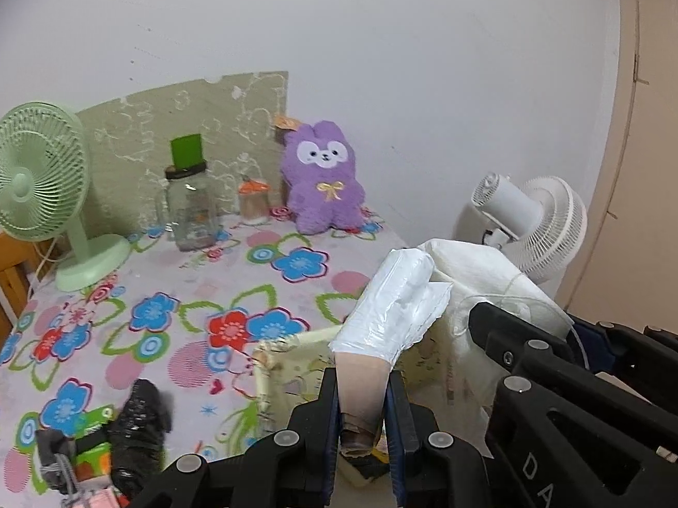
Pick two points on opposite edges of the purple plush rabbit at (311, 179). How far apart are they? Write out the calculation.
Actual size ≈ 11.6 cm
Edges: (288, 183), (354, 172)
Apparent size = √((354 - 288)² + (183 - 172)²) = 67 px
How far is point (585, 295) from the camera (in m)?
1.004
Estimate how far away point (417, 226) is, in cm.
78.3
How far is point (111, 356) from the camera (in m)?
0.283
